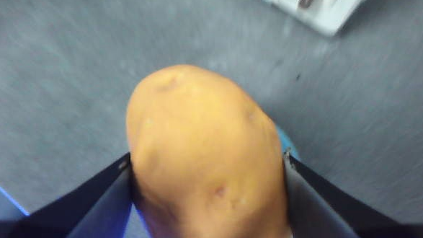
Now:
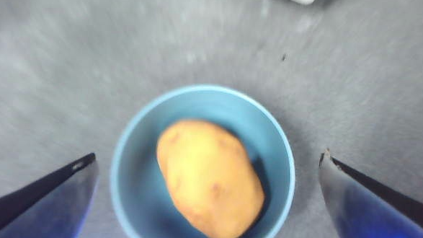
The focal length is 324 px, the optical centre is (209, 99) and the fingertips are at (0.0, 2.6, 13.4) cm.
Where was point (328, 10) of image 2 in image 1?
[345, 38]
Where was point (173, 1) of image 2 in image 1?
[202, 7]
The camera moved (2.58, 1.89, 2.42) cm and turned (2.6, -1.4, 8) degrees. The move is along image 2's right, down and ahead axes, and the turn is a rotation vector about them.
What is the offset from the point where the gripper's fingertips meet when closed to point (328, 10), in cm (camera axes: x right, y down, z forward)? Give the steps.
Same point in image 1: (345, 38)
Lens distortion: small
Corrected for the turn = (345, 38) rotated by (-2.6, 1.4, -8) degrees = (344, 34)
Shift in y = 34 - 10 = 24 px
Pixels from centre = 34 - 99 = -65 px
Depth = (focal length · move down - pixels from centre · move ahead) / shift = (324 · 1.89 - (-65) · 2.42) / 24 = (612.36 - (-157.3)) / 24 = 769.66 / 24 = 32.1 cm
Right of the camera = (x - centre x) · depth / focal length = (328 - 209) · 32.1 / 324 = 11.8 cm
Down from the camera = (y - centre y) · depth / focal length = (10 - 99) · 32.1 / 324 = -8.8 cm
Offset = (right, down, depth) - fingertips = (11.8, -8.8, 32.1) - (0.0, 2.6, 13.4) = (11.8, -11.4, 18.7) cm
Between the fingers? no
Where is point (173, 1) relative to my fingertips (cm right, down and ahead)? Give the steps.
Same point in image 1: (202, 7)
Lens distortion: small
Corrected for the turn = (202, 7) rotated by (-2.6, 1.4, -8) degrees = (198, 24)
Shift in x = 198 - 173 = 25 px
Pixels from centre = 198 - 209 = -11 px
Depth = (focal length · move right - pixels from centre · move ahead) / shift = (324 · 2.58 - (-11) · 2.42) / 25 = (835.92 - (-26.62)) / 25 = 862.54 / 25 = 34.5 cm
Right of the camera = (x - centre x) · depth / focal length = (173 - 209) · 34.5 / 324 = -3.8 cm
Down from the camera = (y - centre y) · depth / focal length = (1 - 99) · 34.5 / 324 = -10.4 cm
Offset = (right, down, depth) - fingertips = (-3.8, -10.4, 34.5) - (0.0, 2.6, 13.4) = (-3.8, -13.0, 21.1) cm
Between the fingers? no
